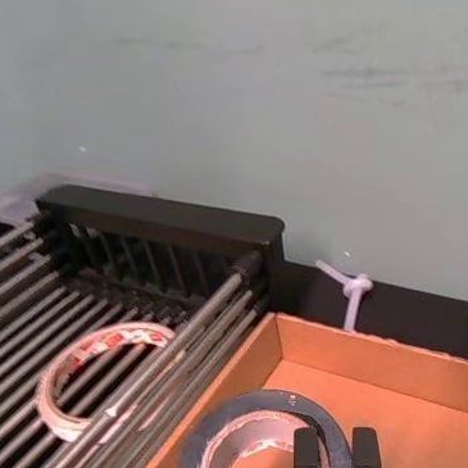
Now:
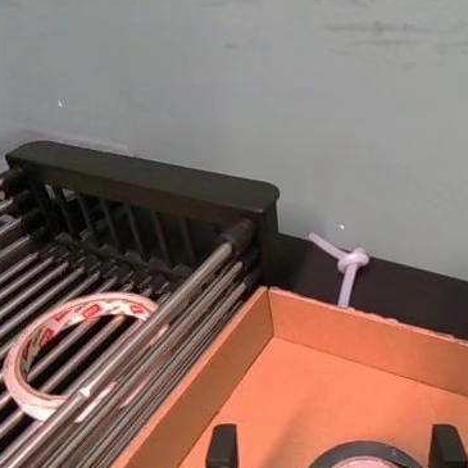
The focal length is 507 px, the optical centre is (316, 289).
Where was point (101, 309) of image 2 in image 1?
[124, 338]
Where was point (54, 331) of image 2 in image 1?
[81, 359]
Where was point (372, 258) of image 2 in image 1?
[376, 282]
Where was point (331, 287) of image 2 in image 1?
[337, 311]
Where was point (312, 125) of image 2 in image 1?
[314, 160]
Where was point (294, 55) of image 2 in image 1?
[295, 98]
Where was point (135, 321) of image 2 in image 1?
[154, 348]
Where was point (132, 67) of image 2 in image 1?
[149, 113]
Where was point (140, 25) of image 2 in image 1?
[155, 76]
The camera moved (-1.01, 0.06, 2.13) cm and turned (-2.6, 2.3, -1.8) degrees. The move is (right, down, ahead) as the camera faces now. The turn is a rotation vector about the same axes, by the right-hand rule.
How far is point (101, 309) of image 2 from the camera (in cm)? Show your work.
In image 1: (124, 338)
Lens distortion: small
Corrected for the turn = (124, 338) rotated by (2.6, -2.3, 1.8) degrees = (100, 309)
Parallax in x = 100 − 101 = -1 px, too small to triangulate
Depth by eye ≈ 32.4 cm
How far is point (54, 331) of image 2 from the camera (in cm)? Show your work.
In image 1: (81, 359)
Lens distortion: small
Corrected for the turn = (81, 359) rotated by (2.6, -2.3, 1.8) degrees = (55, 329)
Parallax in y = 329 − 331 = -2 px, too small to triangulate
Depth by eye ≈ 31.3 cm
